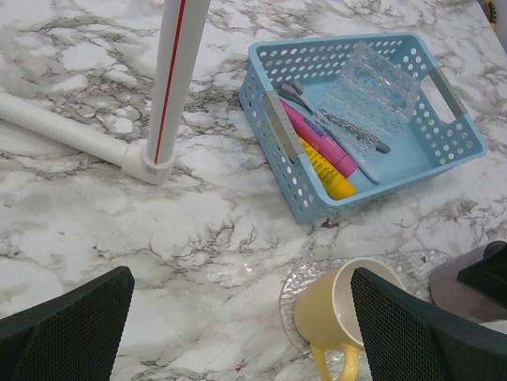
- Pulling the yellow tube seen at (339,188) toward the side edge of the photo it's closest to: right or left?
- right
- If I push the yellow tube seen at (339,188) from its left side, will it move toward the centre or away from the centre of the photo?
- away from the centre
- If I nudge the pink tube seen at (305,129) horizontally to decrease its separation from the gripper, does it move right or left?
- left
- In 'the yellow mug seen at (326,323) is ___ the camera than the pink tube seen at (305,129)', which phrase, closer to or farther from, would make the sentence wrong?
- farther from
